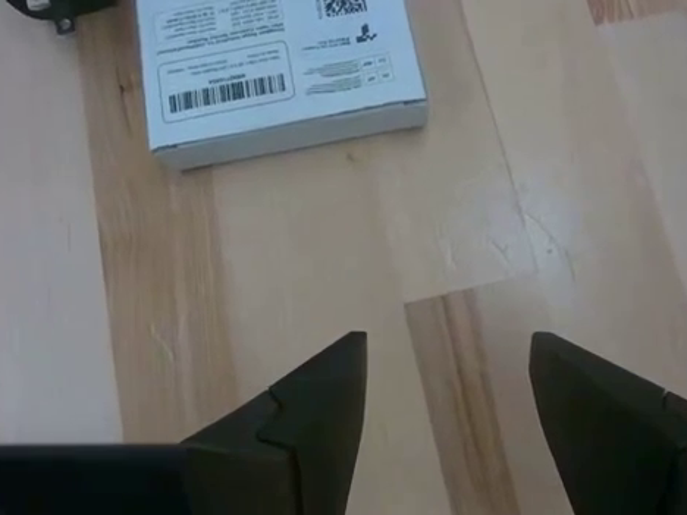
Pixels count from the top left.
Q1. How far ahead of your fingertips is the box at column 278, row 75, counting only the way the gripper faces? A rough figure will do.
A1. 61 mm.

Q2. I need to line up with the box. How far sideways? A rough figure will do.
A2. 50 mm to the left.

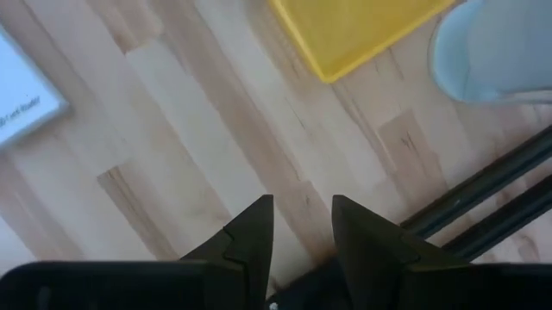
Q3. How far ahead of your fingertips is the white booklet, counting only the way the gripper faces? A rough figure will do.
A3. 127 mm.

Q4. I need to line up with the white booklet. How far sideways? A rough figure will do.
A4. 207 mm to the left.

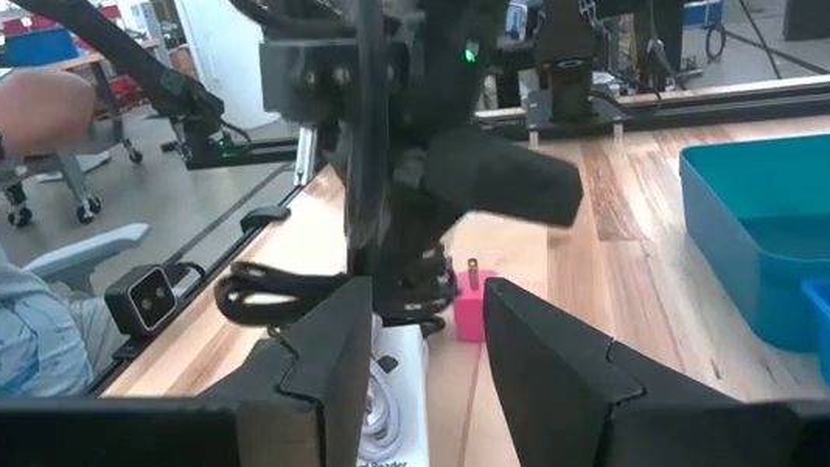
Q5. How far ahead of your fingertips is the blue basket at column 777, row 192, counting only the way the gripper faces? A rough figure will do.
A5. 304 mm.

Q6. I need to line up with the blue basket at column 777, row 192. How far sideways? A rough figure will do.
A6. 322 mm to the right.

